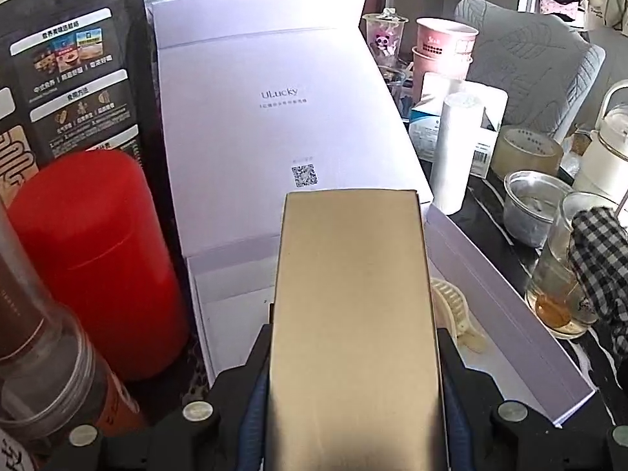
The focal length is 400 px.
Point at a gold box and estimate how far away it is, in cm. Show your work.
Position in the image: (355, 350)
Endpoints: (270, 357), (439, 357)
Size in the image = 439 − 270 = 169 px
True size ≈ 4.4 cm
Distance from the camera = focal length × true size ÷ size in the image = 400 × 4.4 ÷ 169 = 10.4 cm
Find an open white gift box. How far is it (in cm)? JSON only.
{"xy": [507, 305], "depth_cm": 28.6}
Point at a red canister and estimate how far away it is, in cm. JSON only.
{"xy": [93, 261], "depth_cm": 18.5}
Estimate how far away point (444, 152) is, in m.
0.395
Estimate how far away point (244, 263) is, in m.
0.311
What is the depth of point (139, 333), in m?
0.231
